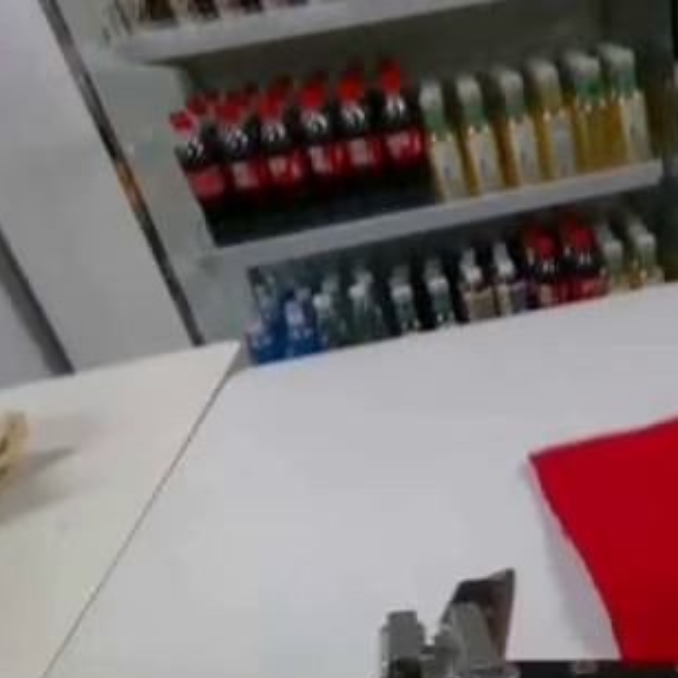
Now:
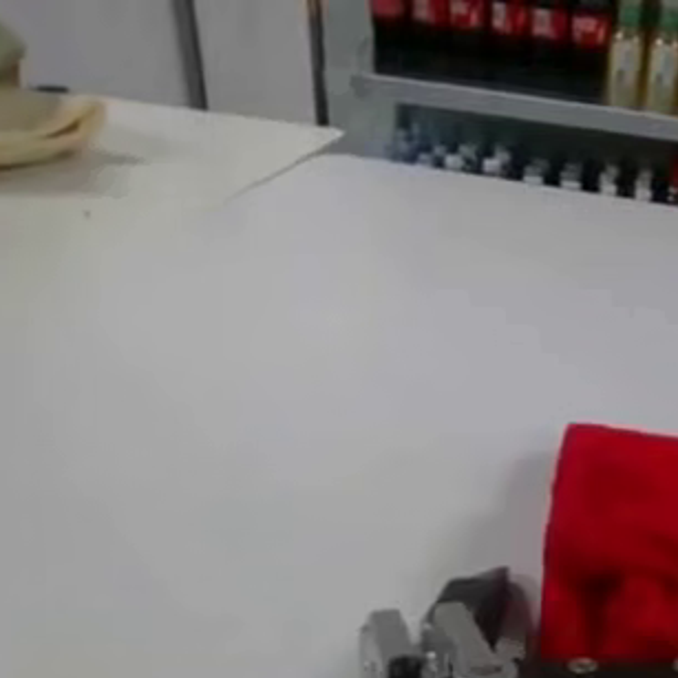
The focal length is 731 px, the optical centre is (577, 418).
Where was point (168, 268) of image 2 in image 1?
[172, 549]
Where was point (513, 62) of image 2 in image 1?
[344, 195]
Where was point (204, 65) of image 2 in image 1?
[33, 287]
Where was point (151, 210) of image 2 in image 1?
[120, 497]
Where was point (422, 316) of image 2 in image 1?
[411, 507]
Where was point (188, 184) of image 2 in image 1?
[137, 455]
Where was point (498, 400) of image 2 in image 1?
[511, 560]
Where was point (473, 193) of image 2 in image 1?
[388, 362]
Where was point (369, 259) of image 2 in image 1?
[337, 468]
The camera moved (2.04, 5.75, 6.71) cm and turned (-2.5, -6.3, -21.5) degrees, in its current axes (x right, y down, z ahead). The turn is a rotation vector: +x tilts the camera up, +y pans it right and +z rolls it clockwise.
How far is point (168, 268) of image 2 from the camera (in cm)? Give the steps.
Match in image 1: (172, 549)
Lens distortion: small
Without the rotation = (172, 549) rotated by (2.5, 6.3, 21.5) degrees = (258, 377)
Shift in y = 377 - 268 = 109 px
Pixels from centre = 377 - 418 = -41 px
Depth = (focal length * move down - pixels from centre * move ahead) / shift = (731 * 5.75 - (-41) * 6.71) / 109 = (4203.25 - (-275.11)) / 109 = 4478.36 / 109 = 41.1 cm
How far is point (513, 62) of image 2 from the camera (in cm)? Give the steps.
Match in image 1: (344, 195)
Lens distortion: small
Without the rotation = (344, 195) rotated by (2.5, 6.3, 21.5) degrees = (527, 110)
Shift in y = 110 - 62 = 48 px
Pixels from centre = 110 - 418 = -308 px
Depth = (focal length * move down - pixels from centre * move ahead) / shift = (731 * 5.75 - (-308) * 6.71) / 48 = (4203.25 - (-2066.68)) / 48 = 6269.93 / 48 = 130.6 cm
